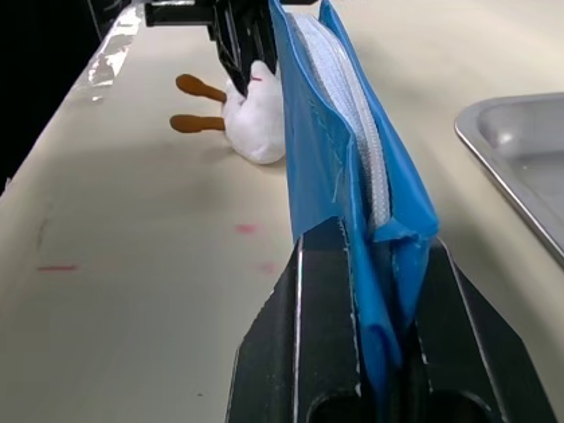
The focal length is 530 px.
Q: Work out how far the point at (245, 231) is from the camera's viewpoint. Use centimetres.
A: About 25.2 cm.
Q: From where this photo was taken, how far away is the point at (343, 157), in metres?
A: The depth is 0.091 m.
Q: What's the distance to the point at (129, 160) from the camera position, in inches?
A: It's about 12.4 in away.
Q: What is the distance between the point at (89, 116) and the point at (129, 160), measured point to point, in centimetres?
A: They're about 8.2 cm apart.
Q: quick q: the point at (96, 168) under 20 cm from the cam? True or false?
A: false
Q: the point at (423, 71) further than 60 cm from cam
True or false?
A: false
